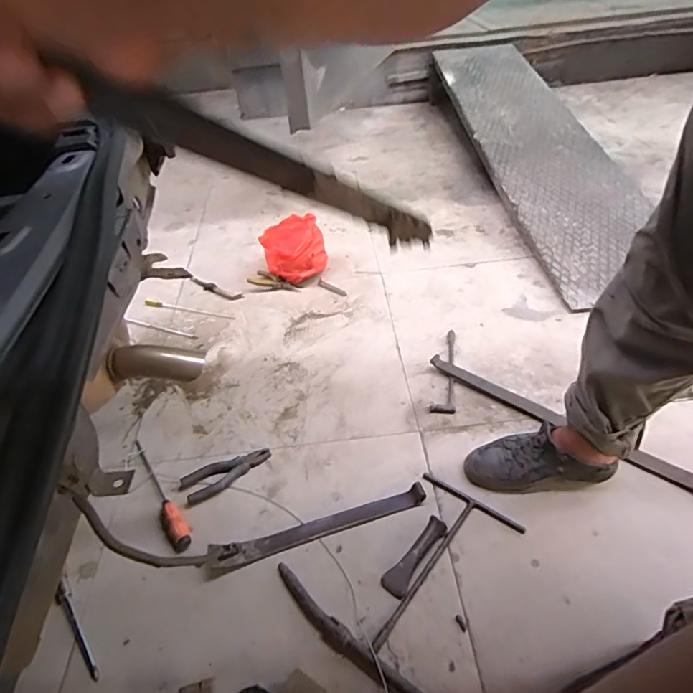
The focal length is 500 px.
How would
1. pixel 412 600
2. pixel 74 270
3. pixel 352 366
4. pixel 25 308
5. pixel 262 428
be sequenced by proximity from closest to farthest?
pixel 25 308 → pixel 74 270 → pixel 412 600 → pixel 262 428 → pixel 352 366

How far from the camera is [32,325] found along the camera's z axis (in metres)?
0.307

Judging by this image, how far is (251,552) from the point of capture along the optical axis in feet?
2.756

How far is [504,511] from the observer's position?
86.4 centimetres

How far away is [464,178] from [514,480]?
52.36 inches

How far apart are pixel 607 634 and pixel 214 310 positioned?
1.124 metres

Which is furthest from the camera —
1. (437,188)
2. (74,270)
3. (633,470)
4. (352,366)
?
(437,188)

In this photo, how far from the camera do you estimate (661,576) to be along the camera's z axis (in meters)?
0.759

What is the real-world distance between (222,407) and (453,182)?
1272mm

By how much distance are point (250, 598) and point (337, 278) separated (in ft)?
2.902

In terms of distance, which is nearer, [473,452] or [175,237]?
[473,452]

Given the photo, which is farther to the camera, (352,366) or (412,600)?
(352,366)

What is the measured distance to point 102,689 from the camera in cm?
71.4

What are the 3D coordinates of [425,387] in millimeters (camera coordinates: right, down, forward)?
(174, 89, 1101)

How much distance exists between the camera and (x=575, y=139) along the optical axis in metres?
1.824

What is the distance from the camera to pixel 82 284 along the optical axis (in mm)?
343

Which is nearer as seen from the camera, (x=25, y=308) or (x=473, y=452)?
(x=25, y=308)

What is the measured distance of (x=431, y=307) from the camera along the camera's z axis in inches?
51.65

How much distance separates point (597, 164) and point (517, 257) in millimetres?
565

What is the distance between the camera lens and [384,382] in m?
1.125

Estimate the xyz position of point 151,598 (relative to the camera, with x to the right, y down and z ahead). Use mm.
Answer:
(-308, 398, 789)

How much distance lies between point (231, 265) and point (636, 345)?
1.117 m

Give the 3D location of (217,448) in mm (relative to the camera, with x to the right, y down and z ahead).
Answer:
(-263, 208, 1017)
